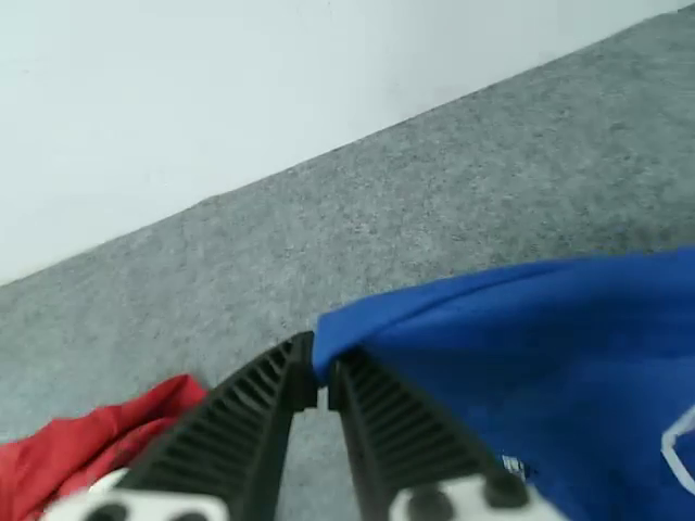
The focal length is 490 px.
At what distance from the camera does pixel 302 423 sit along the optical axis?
339 millimetres

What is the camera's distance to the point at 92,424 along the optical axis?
27.9 cm

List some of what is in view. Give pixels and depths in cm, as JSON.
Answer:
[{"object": "red shirt", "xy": [65, 462], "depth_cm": 26.2}]

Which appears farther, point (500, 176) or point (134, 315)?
point (134, 315)

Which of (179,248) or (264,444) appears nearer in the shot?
(264,444)

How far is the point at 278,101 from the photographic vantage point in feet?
1.364

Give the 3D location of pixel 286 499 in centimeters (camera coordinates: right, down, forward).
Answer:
(-3.9, 15.3, 31.6)

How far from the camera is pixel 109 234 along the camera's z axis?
0.497m

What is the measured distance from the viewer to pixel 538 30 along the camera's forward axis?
41.0 cm

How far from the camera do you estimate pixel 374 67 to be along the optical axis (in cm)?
40.8

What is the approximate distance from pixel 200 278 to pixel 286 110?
0.543 ft

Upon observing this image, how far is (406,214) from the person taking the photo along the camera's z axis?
40.3 centimetres

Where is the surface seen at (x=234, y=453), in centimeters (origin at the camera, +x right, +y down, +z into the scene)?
(-2.0, 3.4, 8.8)

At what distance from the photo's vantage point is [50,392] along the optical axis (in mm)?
421

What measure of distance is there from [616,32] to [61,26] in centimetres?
44.0

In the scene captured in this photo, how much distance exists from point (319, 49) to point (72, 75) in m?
0.185

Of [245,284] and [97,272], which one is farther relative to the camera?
[97,272]

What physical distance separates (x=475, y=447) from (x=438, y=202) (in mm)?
326
